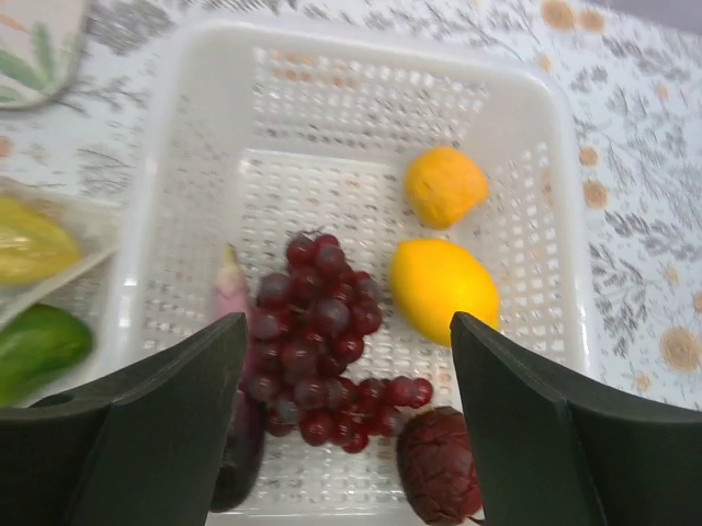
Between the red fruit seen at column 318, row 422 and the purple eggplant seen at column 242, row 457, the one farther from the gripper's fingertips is the purple eggplant.
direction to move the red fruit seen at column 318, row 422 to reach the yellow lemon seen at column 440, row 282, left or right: right
